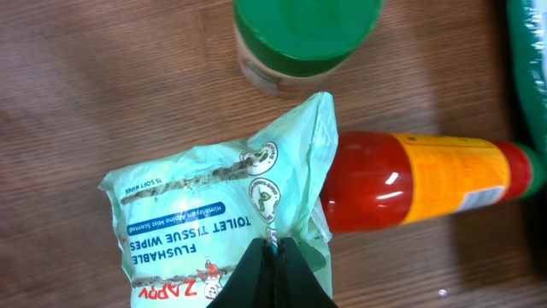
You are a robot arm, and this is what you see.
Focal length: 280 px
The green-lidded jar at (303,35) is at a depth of 4.6 inches.
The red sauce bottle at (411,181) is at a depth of 5.8 inches.
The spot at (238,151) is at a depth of 4.7 inches.
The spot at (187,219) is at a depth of 4.6 inches.
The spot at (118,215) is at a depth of 5.1 inches.
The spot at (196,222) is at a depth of 4.6 inches.
